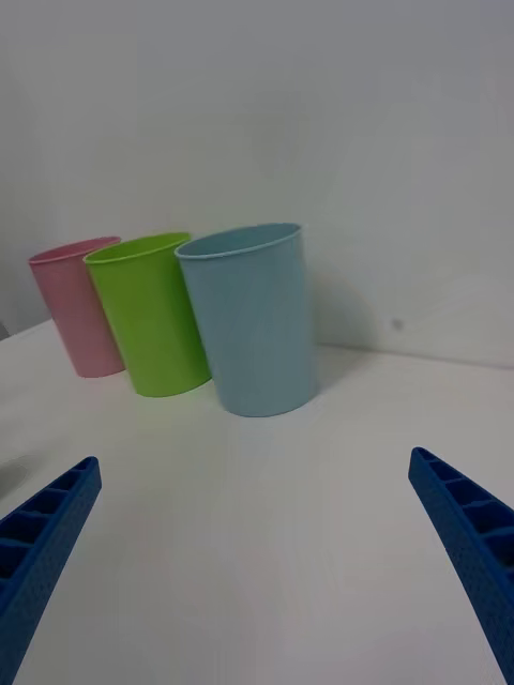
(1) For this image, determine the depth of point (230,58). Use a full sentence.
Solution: In this image, the depth of point (230,58) is roughly 53.5 cm.
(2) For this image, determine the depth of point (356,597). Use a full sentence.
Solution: In this image, the depth of point (356,597) is roughly 31.2 cm.
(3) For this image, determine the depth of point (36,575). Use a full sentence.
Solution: In this image, the depth of point (36,575) is roughly 10.7 cm.
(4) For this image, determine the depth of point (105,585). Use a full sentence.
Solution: In this image, the depth of point (105,585) is roughly 37.1 cm.
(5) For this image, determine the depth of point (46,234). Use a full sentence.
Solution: In this image, the depth of point (46,234) is roughly 100.8 cm.
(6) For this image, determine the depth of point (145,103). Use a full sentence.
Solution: In this image, the depth of point (145,103) is roughly 65.5 cm.
